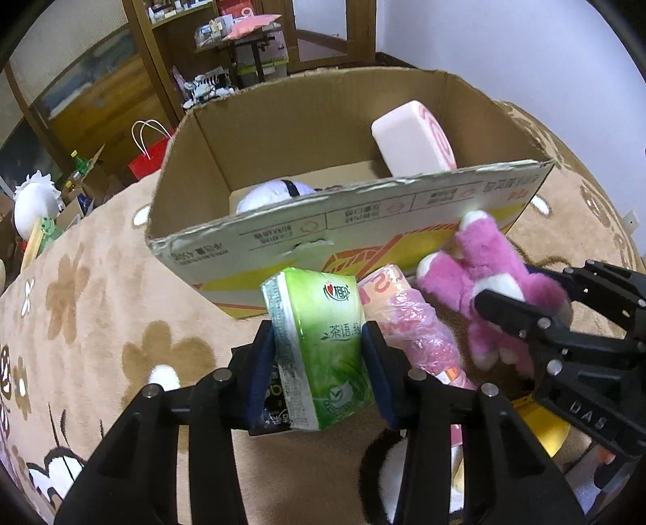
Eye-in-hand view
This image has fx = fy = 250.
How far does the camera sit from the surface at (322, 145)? 22.2 centimetres
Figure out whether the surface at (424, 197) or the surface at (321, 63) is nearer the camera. the surface at (424, 197)
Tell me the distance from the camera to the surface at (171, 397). 6.6 centimetres
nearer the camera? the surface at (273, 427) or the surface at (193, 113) the surface at (273, 427)
